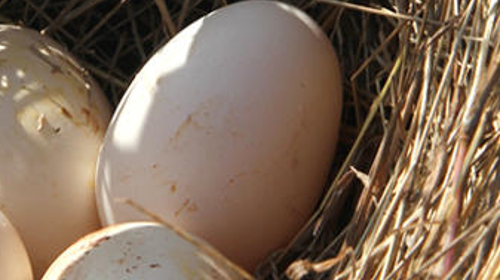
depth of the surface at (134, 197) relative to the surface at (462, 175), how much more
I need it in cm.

5.3 cm

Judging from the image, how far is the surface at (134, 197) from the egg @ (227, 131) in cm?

2.2 cm

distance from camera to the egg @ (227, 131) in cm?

34.4 cm

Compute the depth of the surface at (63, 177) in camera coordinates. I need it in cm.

36.5 cm

